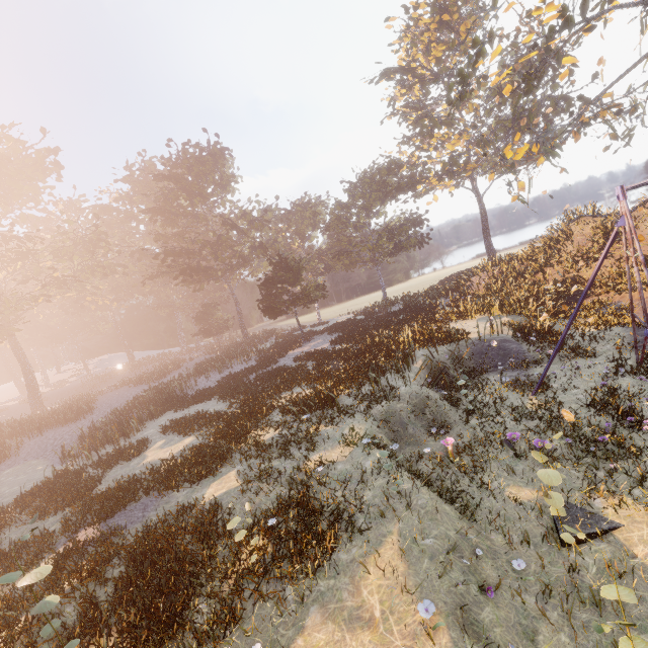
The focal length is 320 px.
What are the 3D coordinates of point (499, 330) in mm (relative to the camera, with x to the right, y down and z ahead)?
(9310, 349, 17172)

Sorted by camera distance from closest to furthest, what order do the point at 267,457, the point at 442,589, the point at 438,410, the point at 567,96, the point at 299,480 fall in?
the point at 442,589, the point at 299,480, the point at 267,457, the point at 438,410, the point at 567,96

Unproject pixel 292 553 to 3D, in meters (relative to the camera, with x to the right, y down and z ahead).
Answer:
(-0.64, 4.63, 6.54)

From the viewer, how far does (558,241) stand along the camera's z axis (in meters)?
23.6

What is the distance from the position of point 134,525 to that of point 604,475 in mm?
12973

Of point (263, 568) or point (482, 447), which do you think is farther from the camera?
point (482, 447)

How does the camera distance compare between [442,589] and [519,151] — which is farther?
[519,151]

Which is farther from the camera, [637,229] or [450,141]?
[450,141]

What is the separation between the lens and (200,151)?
126 ft

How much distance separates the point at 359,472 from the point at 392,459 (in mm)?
1280

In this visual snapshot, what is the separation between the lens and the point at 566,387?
1166 cm

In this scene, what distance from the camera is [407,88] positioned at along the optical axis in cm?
3838

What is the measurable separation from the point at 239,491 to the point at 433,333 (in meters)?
13.9

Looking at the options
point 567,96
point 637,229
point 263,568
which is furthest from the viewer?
point 567,96

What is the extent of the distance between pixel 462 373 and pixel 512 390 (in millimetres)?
2721

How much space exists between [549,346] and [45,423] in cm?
4161

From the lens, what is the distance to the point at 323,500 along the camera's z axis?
8.15 metres

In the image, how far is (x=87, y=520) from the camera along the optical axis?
11430 millimetres

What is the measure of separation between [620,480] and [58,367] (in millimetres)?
101482

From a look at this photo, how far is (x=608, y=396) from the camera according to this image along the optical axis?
1012cm

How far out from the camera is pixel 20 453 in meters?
25.3

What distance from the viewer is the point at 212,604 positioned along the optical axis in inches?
250

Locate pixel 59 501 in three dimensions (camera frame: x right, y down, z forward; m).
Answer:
(-10.97, 7.37, 13.43)
